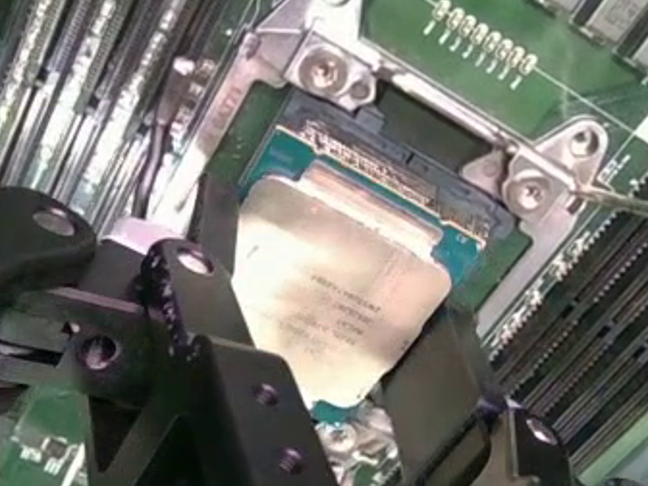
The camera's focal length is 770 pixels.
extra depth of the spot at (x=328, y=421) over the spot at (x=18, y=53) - 23 mm.
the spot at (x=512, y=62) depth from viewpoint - 147 mm.
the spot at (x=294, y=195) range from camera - 140 mm.
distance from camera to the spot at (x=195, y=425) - 86 mm.
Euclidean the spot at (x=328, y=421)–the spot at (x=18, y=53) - 97 mm.
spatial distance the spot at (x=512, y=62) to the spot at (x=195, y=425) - 95 mm.
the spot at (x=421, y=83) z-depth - 145 mm.
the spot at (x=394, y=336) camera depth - 154 mm.
